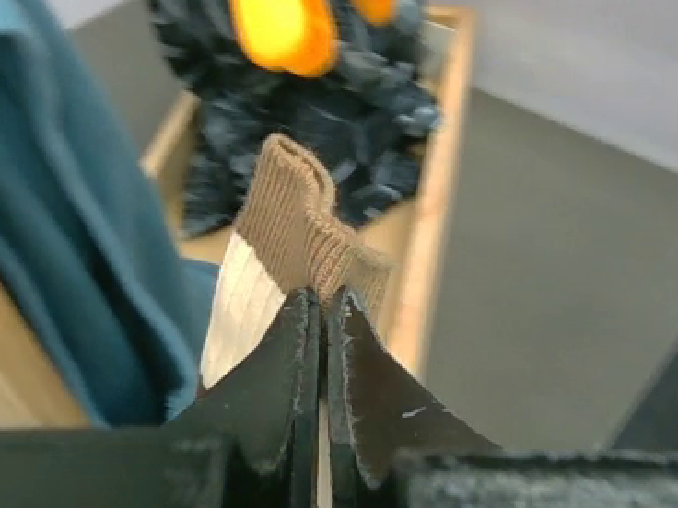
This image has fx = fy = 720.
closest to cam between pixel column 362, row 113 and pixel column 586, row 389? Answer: pixel column 586, row 389
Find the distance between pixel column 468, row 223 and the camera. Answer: 570 mm
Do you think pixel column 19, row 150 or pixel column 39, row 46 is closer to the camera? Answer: pixel column 39, row 46
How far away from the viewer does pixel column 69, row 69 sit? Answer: 203 mm
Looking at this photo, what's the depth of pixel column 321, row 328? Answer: 124 mm
